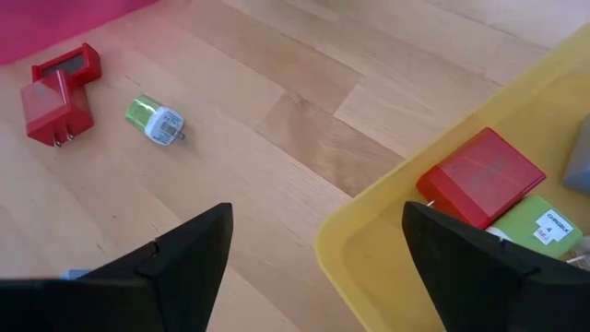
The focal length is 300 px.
What's the camera's distance to the yellow tray at column 370, row 249?
[1] 862 mm [2] 100 mm [3] 420 mm [4] 205 mm
4
What's the camera's distance to point column 319, row 151?
[1] 347 mm [2] 237 mm
2
What's the camera's distance to point column 547, row 132?
[1] 212 mm [2] 414 mm
1
